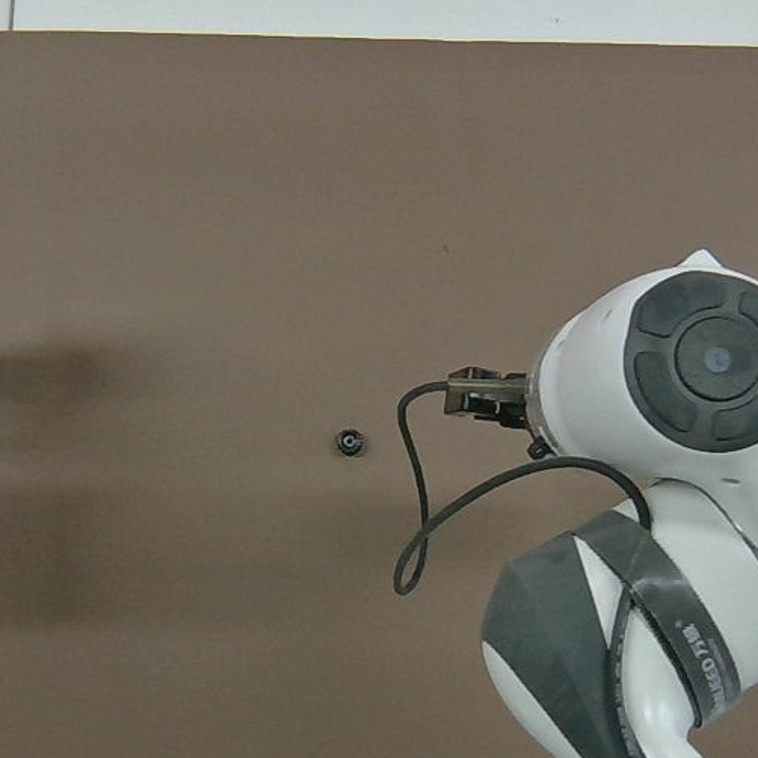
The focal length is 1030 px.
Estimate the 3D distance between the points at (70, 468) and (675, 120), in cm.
61.1
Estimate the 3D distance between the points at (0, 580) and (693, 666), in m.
0.642
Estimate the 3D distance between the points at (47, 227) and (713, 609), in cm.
70.6
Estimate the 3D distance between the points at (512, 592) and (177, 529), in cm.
49.3
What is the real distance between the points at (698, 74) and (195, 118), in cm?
45.3
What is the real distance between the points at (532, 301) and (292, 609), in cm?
33.2
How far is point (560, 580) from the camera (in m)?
0.430
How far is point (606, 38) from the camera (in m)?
0.934
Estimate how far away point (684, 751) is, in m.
0.401
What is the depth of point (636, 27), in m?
0.935
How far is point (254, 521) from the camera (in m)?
0.871
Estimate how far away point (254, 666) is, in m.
0.851
